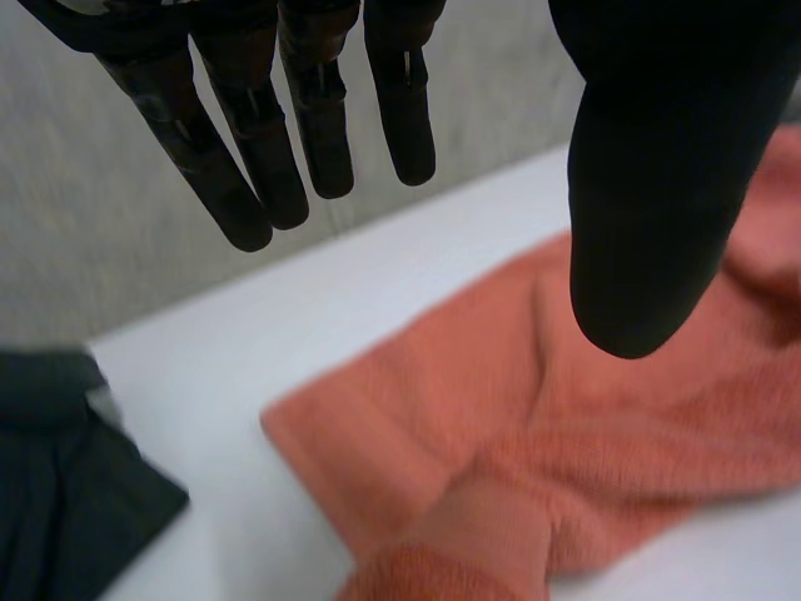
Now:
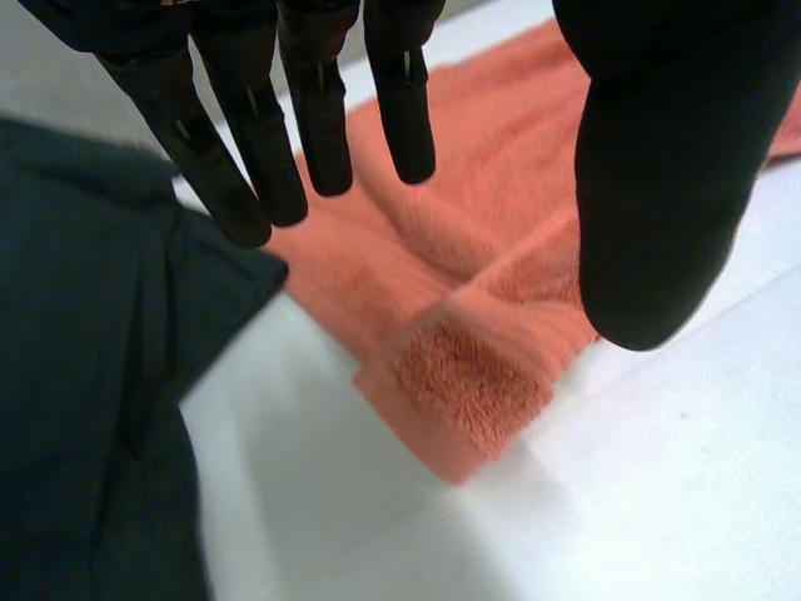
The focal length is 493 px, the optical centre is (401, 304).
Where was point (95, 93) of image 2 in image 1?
[46, 287]
